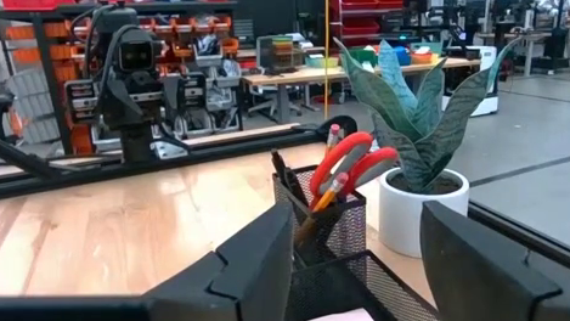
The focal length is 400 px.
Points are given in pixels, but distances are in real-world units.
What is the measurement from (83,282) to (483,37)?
4.87 m

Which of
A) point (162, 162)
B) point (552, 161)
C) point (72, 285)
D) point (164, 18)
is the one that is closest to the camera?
point (72, 285)

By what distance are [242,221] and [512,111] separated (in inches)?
179.22

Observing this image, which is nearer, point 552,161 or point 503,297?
point 503,297

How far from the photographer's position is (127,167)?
0.71 meters

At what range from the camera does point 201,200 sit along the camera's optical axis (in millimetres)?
599

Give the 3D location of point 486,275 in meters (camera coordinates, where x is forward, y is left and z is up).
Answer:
(0.068, -0.036, -0.021)

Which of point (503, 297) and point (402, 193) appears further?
point (402, 193)

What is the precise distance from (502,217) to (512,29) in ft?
16.12

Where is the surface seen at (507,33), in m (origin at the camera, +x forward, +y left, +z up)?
(4.316, -2.592, 1.483)

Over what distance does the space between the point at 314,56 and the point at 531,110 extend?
9.399 ft

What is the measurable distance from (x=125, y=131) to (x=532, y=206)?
7.504ft

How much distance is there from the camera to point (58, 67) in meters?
2.23

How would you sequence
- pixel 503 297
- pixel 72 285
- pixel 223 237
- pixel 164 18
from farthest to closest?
pixel 164 18 → pixel 223 237 → pixel 72 285 → pixel 503 297

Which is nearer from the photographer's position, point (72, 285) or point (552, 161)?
point (72, 285)

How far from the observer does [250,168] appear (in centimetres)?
70.7

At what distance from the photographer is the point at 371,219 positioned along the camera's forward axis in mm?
502

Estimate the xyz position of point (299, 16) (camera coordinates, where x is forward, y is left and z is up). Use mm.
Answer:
(4493, -172, 1669)

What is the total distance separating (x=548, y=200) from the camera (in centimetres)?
223.5

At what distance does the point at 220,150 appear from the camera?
0.77 m

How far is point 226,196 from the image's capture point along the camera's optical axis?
602mm

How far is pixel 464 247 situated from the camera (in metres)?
0.08

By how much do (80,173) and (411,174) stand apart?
0.55 m
